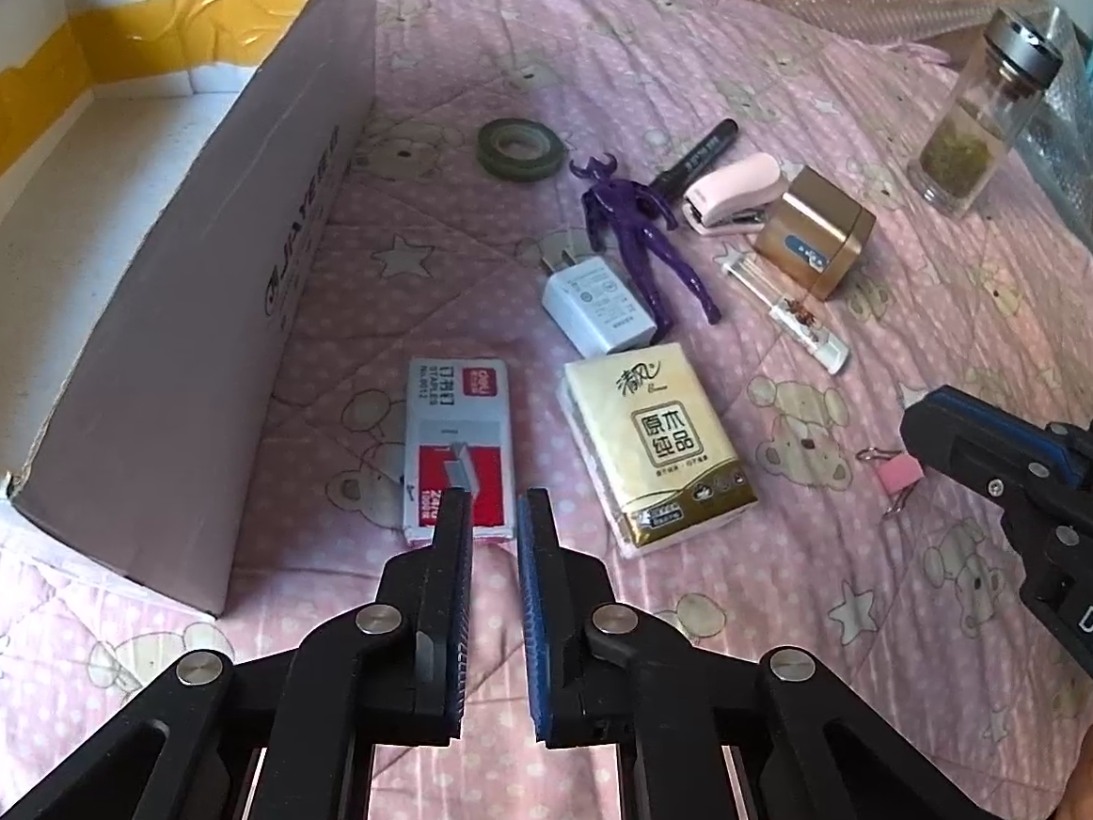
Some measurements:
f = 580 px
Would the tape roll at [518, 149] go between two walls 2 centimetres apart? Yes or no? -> No.
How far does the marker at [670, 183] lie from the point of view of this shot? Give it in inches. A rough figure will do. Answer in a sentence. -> Along the camera's viewing axis, the marker at [670, 183] is 12 inches out.
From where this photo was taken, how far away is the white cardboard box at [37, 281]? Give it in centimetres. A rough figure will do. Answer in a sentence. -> From the viewpoint of this photo, the white cardboard box at [37, 281] is 23 centimetres away.
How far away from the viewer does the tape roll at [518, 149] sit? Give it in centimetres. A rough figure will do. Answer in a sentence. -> The camera is separated from the tape roll at [518, 149] by 31 centimetres.
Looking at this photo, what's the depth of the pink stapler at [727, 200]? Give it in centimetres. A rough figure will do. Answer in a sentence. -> The camera sees the pink stapler at [727, 200] at a depth of 28 centimetres.
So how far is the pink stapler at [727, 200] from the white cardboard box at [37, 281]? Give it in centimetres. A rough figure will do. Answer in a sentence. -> The white cardboard box at [37, 281] lies at a distance from the pink stapler at [727, 200] of about 36 centimetres.
